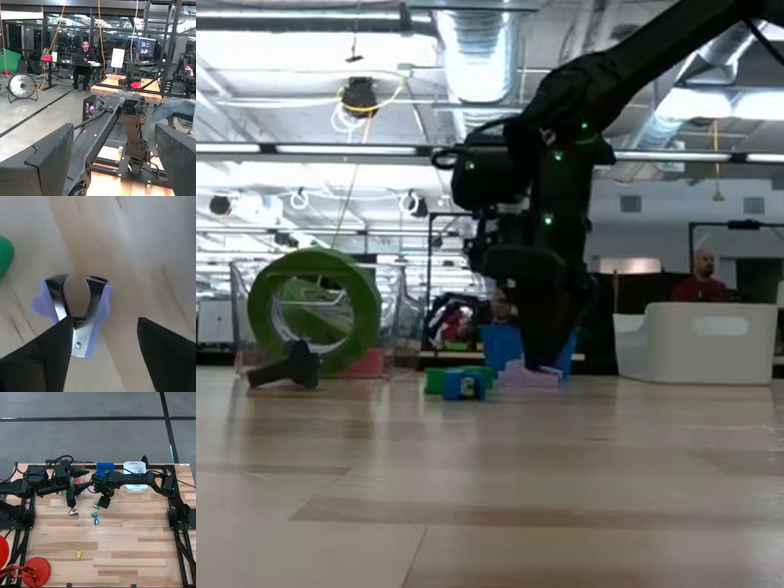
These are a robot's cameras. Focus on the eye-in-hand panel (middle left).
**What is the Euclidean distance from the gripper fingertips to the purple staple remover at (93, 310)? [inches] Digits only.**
0.5

